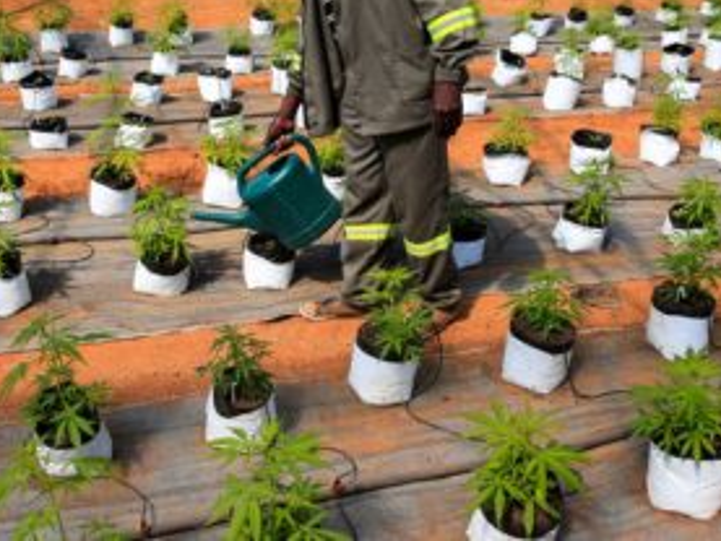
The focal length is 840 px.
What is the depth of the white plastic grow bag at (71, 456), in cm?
256.8
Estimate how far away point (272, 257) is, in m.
3.740
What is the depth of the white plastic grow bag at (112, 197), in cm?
436.3
